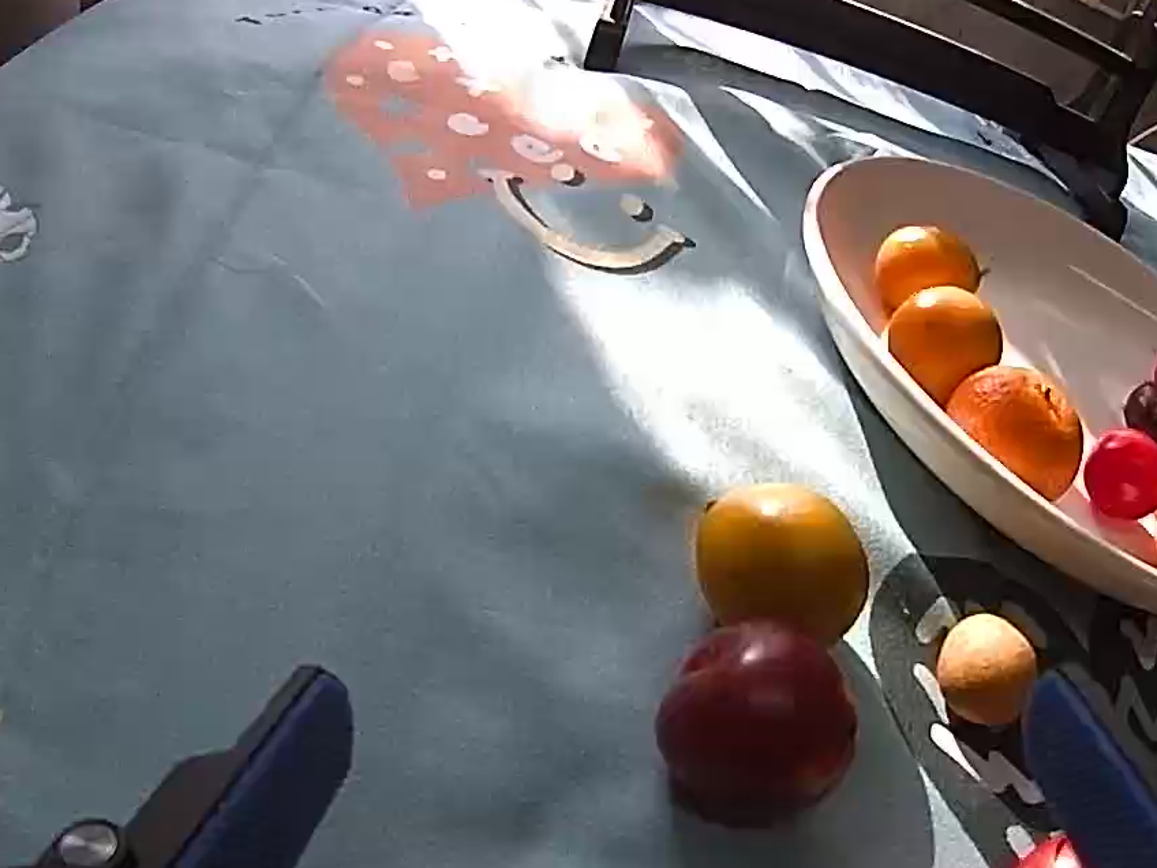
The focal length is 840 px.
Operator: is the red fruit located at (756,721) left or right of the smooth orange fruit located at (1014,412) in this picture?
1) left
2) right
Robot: 1)
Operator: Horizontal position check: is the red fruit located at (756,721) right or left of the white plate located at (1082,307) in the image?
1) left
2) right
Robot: 1)
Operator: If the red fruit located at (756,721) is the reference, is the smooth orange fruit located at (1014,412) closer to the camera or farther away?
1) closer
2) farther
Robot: 2)
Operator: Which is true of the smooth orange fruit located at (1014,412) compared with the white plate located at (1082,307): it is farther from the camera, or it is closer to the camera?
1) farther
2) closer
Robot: 2)
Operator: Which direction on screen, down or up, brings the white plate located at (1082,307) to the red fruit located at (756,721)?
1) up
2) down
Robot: 2)
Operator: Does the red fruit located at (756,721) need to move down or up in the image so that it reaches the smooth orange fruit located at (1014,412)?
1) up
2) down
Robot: 1)
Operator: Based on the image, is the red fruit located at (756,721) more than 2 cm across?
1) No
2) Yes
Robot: 2)
